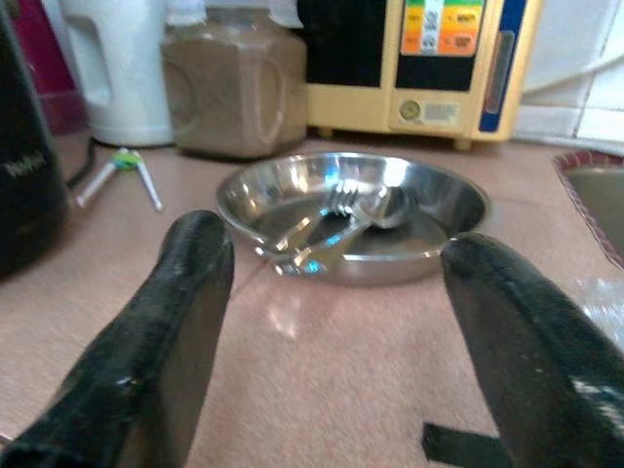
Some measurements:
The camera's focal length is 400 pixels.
(1) Measure how far the steel dish at (421,232) and the surface at (291,412) are from each other. In centimetres, please. Leave out the unit.
Solution: 14.9
(2) What's the depth to the steel dish at (421,232) (centimetres)? Leave out the unit.
Solution: 24.8
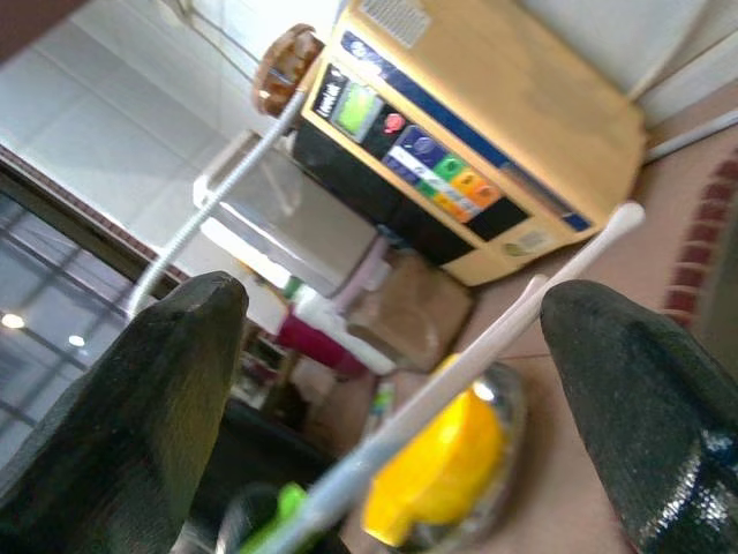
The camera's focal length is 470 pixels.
(3) Measure how far the surface at (723,432) and the surface at (469,264) are from each other. In centimetres, please. Leave out the unit.
Solution: 46.5
(4) What's the depth to the surface at (326,206) (centimetres)? Leave out the unit.
Solution: 55.4
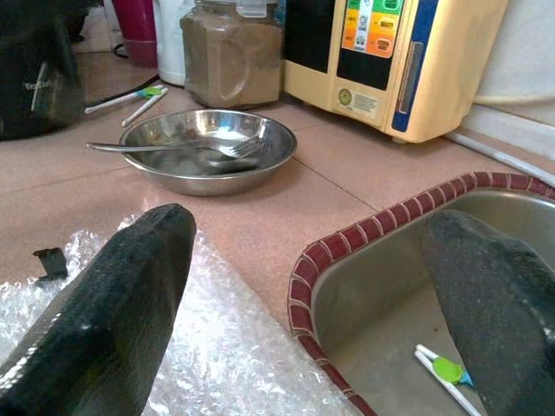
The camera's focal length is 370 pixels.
(5) Measure how far the surface at (278,326) and the surface at (472,92) are from each other. In centimetres, please. Leave out the unit.
Solution: 39.2
(6) What's the depth to the surface at (278,326) (centimetres)? Leave out the unit.
Solution: 16.1
